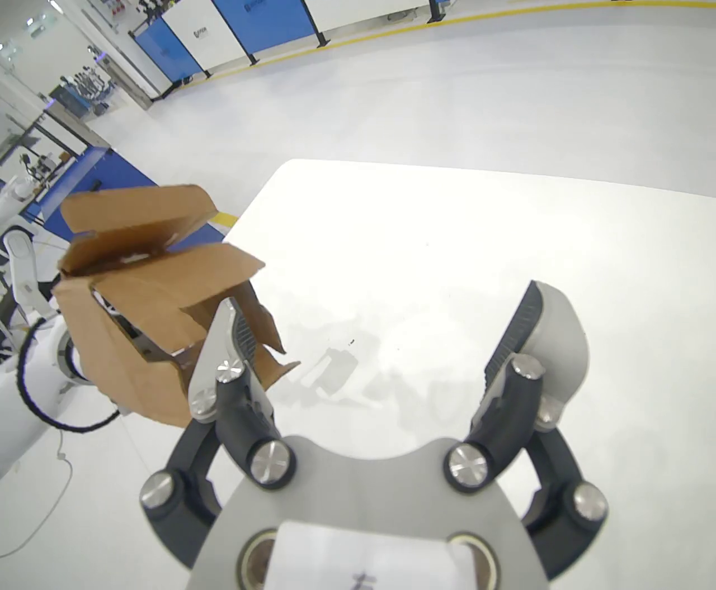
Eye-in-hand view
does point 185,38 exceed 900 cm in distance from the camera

no

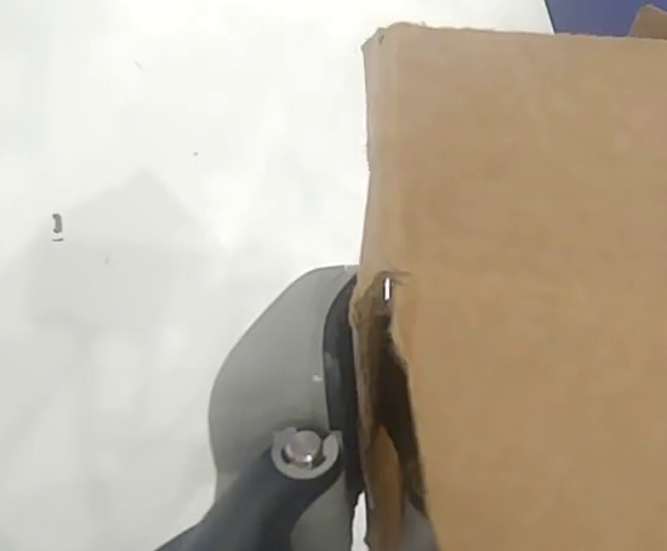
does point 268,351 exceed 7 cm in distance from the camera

yes

